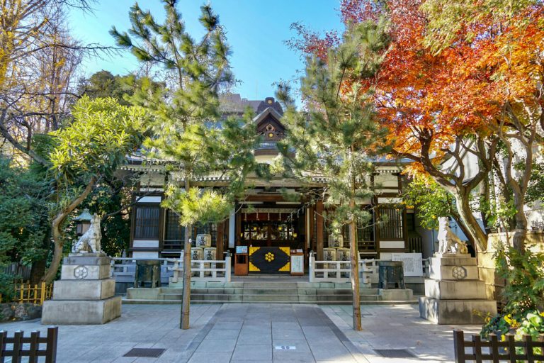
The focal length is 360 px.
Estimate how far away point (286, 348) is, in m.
6.121
